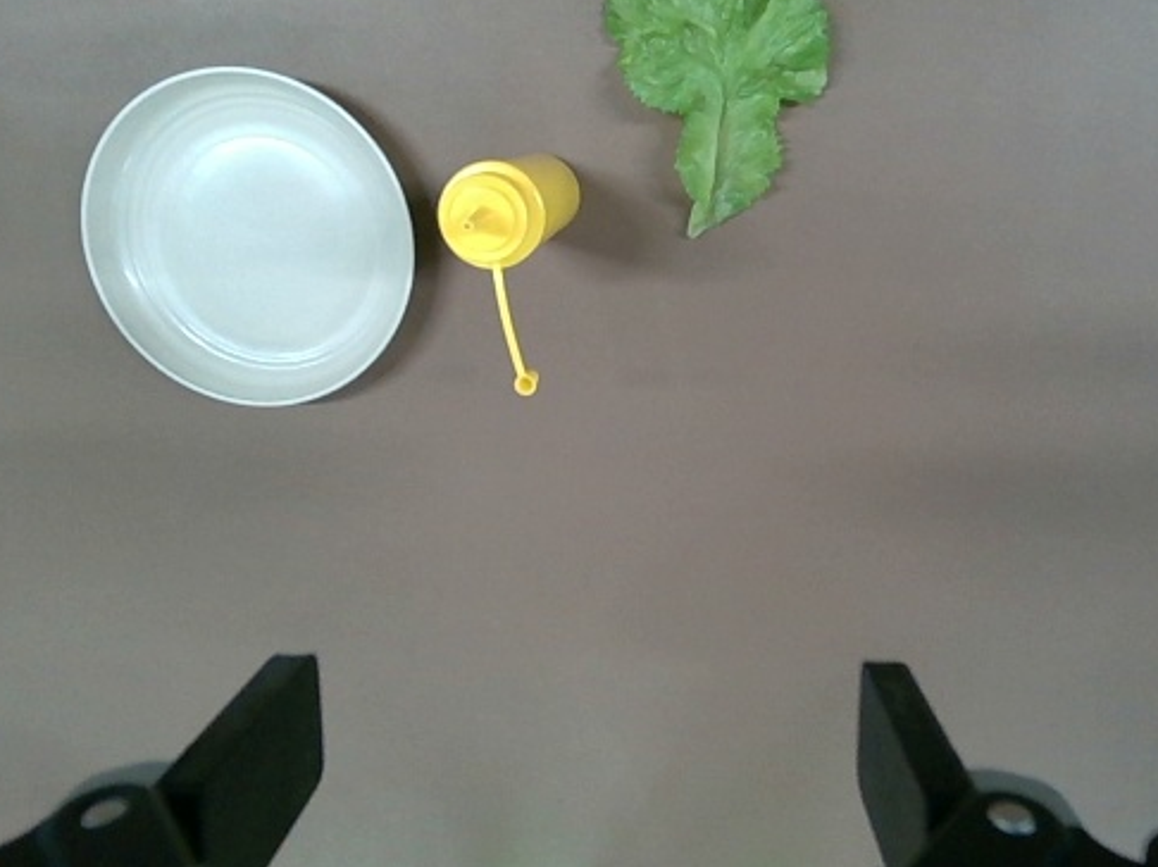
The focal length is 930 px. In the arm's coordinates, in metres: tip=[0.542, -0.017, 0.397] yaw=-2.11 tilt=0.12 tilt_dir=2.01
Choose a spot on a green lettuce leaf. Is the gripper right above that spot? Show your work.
Green lettuce leaf: pixel (713, 15)
Where the gripper would land: (678, 307)
Gap right in the picture ~ 0.021 m
Gap up in the picture ~ 0.163 m
Picture right, in the arm's axes = (cos(yaw), sin(yaw)) = (cos(-2.11), sin(-2.11)) = (-0.513, -0.858)
Picture up, in the arm's axes = (-sin(yaw), cos(yaw)) = (0.858, -0.513)
Move = gap right * picture right + gap up * picture up = 0.021 * (-0.513, -0.858) + 0.163 * (0.858, -0.513) = (0.129, -0.102) m
New position = tip + move = (0.542, -0.017) + (0.129, -0.102) = (0.671, -0.119) m
Distance to move = sqrt(0.129**2 + (-0.102)**2) = 0.164 m
Lined up (within 0.02 m)? 0.164 >= 0.02, so no
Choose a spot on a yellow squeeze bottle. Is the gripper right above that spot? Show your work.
Yellow squeeze bottle: pixel (501, 210)
Where the gripper would land: (678, 307)
Gap right in the picture ~ -0.069 m
Gap up in the picture ~ 0.068 m
Picture right, in the arm's axes = (cos(yaw), sin(yaw)) = (cos(-2.11), sin(-2.11)) = (-0.513, -0.858)
Picture up, in the arm's axes = (-sin(yaw), cos(yaw)) = (0.858, -0.513)
Move = gap right * picture right + gap up * picture up = -0.069 * (-0.513, -0.858) + 0.068 * (0.858, -0.513) = (0.094, 0.024) m
New position = tip + move = (0.542, -0.017) + (0.094, 0.024) = (0.636, 0.007) m
Distance to move = sqrt(0.094**2 + 0.024**2) = 0.097 m
Lined up (within 0.02 m)? 0.097 >= 0.02, so no
